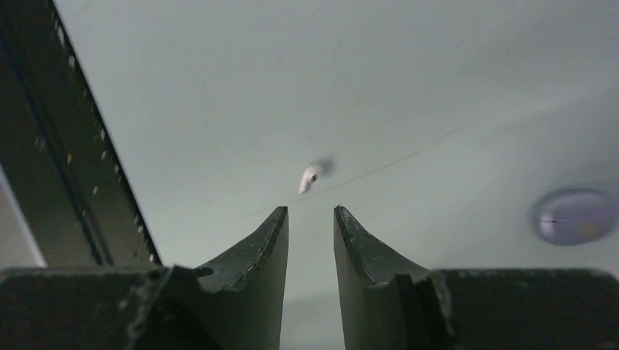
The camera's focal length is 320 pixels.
remaining stroke from fingertips to the small white earbud near (312, 175):
0.11 m
